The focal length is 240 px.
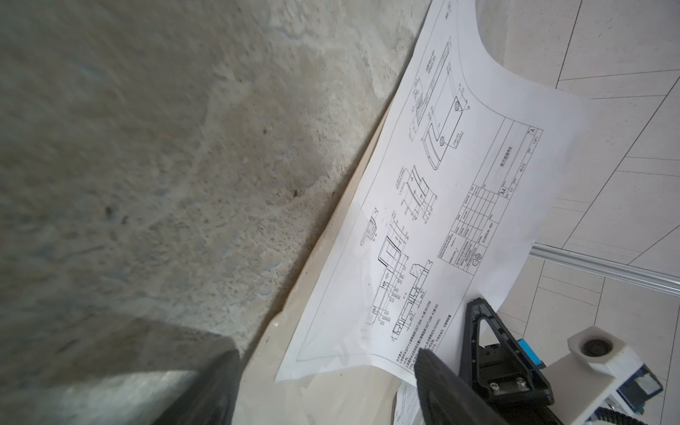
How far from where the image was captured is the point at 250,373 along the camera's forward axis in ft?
0.332

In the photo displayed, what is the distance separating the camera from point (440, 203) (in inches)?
8.57

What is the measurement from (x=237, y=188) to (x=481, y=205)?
231 millimetres

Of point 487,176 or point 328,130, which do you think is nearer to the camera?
point 328,130

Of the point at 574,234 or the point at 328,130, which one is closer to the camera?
the point at 328,130

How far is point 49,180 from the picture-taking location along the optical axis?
4.7 cm

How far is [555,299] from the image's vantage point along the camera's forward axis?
0.716m

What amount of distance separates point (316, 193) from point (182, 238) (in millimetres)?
57

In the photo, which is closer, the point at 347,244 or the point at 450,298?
the point at 347,244

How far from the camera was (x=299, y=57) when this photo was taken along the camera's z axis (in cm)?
8.5

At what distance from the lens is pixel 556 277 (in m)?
0.736

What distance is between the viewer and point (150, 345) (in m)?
0.069

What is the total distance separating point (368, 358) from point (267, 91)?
0.198 m

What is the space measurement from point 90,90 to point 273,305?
0.278ft

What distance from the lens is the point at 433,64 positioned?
16.6cm

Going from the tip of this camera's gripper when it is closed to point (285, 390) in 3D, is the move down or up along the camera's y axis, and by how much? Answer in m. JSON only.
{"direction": "down", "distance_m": 0.029}

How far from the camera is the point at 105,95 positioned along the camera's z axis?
50mm

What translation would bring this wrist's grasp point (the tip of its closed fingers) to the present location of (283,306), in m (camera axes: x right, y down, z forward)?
(-0.020, -0.016, 0.015)

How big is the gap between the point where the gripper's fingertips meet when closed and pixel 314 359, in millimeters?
50

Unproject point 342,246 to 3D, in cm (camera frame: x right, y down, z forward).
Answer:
(0.7, 1.2, 13.4)

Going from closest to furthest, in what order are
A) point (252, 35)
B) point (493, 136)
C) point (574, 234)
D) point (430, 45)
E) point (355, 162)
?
point (252, 35) < point (355, 162) < point (430, 45) < point (493, 136) < point (574, 234)

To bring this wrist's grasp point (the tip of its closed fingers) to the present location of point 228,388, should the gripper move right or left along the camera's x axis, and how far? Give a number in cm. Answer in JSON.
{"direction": "left", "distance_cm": 3.3}

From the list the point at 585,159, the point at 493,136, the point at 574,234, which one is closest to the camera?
the point at 493,136

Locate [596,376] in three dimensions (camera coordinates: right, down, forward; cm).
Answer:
(23.2, 12.1, 20.4)

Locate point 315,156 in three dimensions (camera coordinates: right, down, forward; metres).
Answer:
(-0.007, -0.028, 0.103)

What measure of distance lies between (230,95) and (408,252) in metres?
0.177

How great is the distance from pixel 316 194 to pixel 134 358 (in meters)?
0.080
